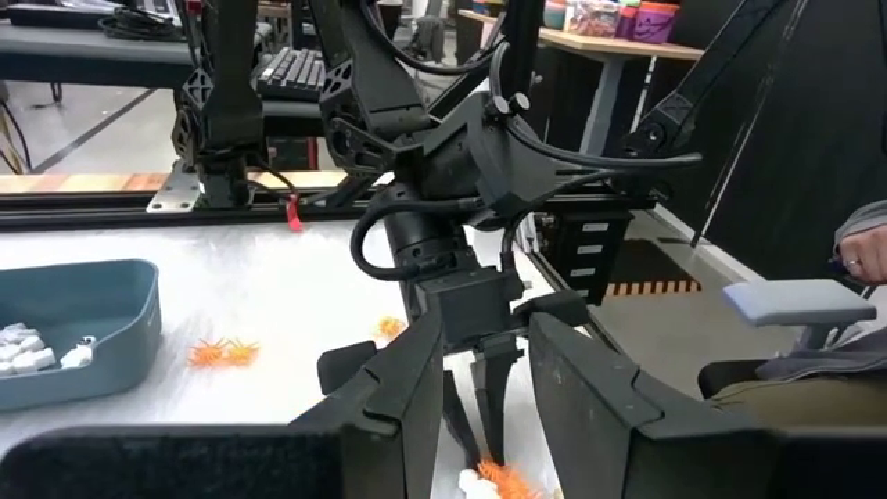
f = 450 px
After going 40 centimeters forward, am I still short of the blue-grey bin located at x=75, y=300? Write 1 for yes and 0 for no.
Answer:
0
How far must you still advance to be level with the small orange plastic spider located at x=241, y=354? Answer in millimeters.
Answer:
222 millimeters.
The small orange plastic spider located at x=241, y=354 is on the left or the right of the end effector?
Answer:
Left.
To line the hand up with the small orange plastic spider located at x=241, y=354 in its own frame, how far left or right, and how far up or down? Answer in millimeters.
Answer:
Left by 181 millimeters, then down by 149 millimeters.
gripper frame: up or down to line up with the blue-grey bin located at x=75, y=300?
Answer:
Down.
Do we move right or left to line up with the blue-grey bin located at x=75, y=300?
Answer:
Left.
